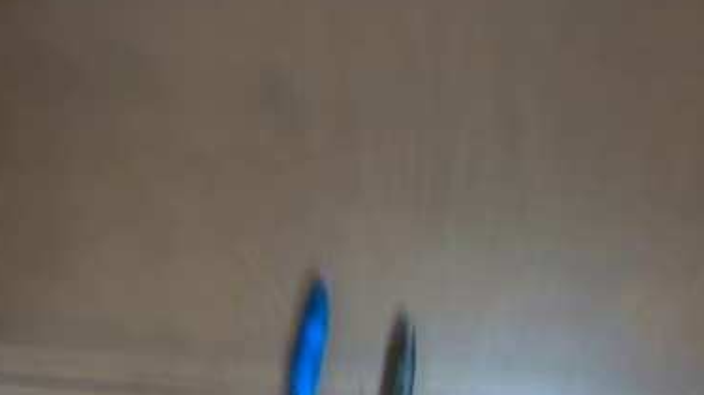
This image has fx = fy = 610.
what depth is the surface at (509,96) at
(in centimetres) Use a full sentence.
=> Along the camera's viewing axis, the surface at (509,96) is 31.5 centimetres out.
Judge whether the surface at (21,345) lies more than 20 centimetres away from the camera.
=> yes
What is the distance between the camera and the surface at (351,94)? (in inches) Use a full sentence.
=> The surface at (351,94) appears at a camera distance of 12.0 inches.
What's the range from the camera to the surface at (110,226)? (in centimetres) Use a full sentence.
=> The estimated depth of the surface at (110,226) from the camera is 28.8 centimetres.
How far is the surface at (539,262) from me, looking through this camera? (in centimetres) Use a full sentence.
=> The z-distance from the camera to the surface at (539,262) is 31.5 centimetres.
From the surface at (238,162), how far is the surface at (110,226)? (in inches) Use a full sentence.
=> As the crow flies, the surface at (238,162) to the surface at (110,226) is 2.7 inches.
